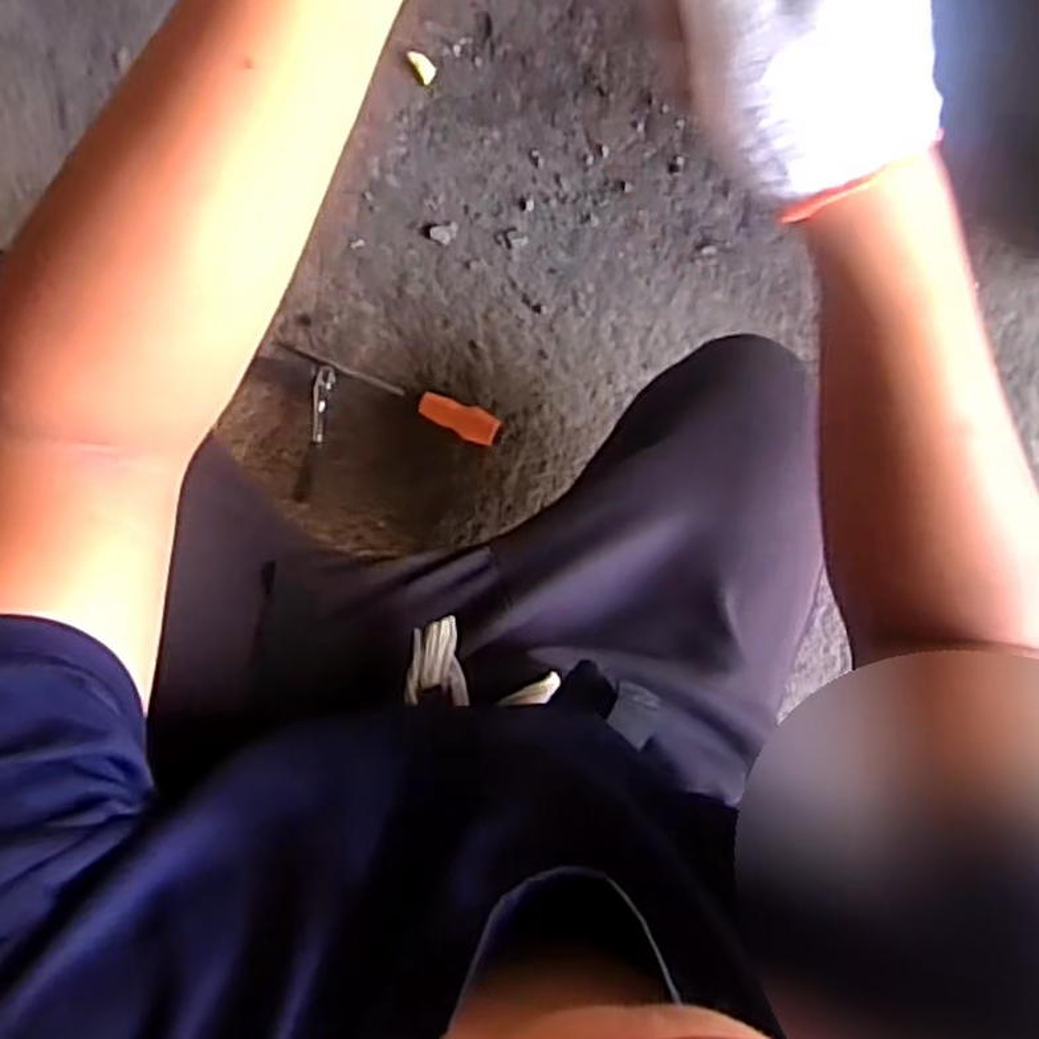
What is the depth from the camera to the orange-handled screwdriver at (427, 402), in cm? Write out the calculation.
Opposite edges: (281, 342), (490, 446)
Actual size parallel to the image plane ≈ 24.4 cm
Apparent size = √((490 - 281)² + (446 - 342)²) = 233 px
Focal length ≈ 920 px
Depth = focal length · actual size / apparent size = 920 · 24.4 / 233 = 96.3 cm
